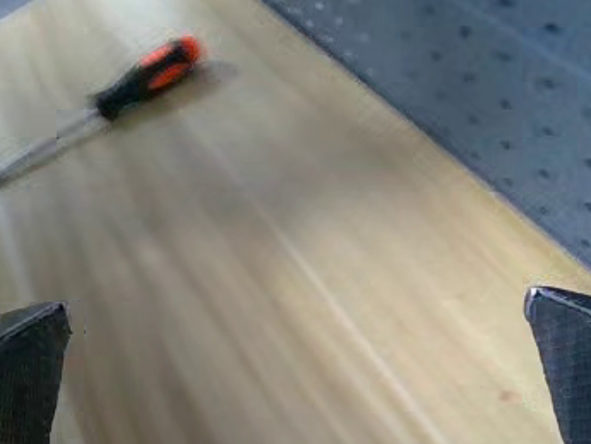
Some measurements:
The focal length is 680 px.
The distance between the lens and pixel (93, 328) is 36.4 centimetres.
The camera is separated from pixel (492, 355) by 29.6 centimetres.
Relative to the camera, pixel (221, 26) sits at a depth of 52.5 centimetres.
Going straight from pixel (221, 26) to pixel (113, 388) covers 30.3 centimetres.
